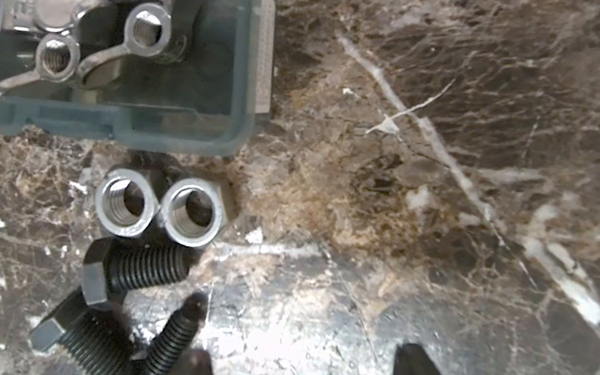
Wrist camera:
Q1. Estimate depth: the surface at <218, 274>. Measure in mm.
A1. ~170 mm.

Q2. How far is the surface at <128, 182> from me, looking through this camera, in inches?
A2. ~6.5 in.

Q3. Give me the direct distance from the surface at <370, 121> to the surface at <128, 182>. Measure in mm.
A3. ~94 mm.

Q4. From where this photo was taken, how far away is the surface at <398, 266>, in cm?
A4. ~15.8 cm.

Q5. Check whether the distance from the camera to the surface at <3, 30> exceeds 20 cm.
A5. No.

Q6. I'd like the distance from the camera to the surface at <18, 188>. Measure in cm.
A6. ~18.0 cm.

